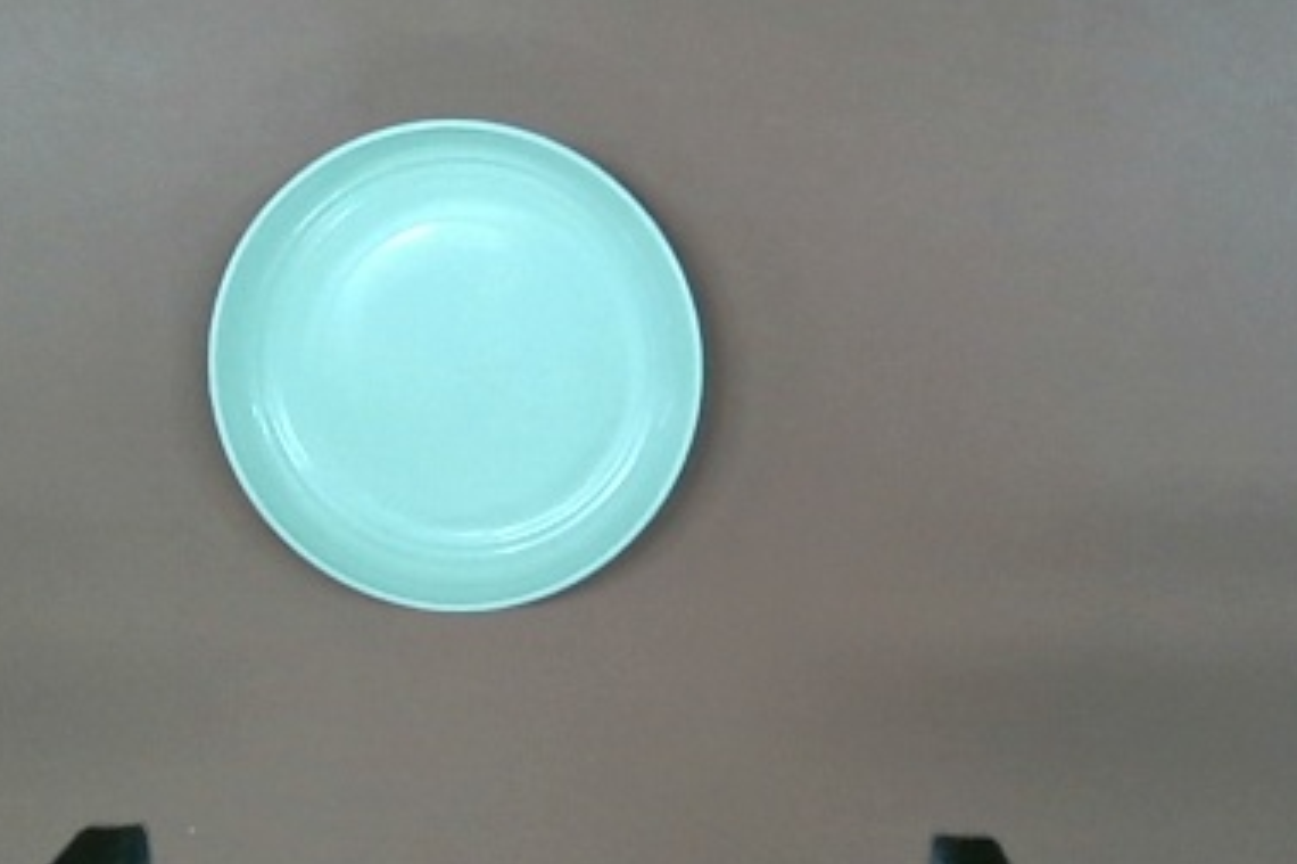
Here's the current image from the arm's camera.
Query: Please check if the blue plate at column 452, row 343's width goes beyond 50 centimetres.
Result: no
